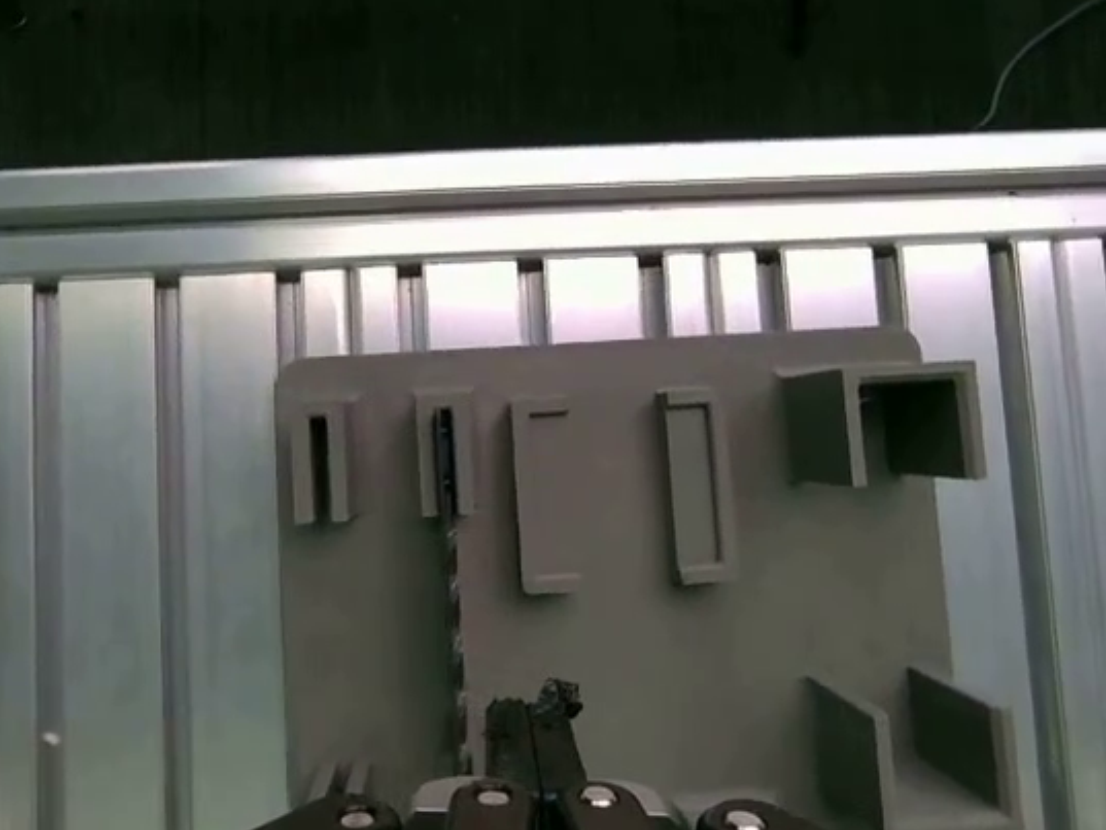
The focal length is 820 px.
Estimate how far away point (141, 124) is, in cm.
104.5
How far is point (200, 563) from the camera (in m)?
0.255
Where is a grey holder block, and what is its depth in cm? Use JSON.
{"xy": [907, 417], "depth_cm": 24.6}
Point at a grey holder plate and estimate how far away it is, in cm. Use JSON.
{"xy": [697, 530], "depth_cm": 24.5}
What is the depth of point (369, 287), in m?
0.262
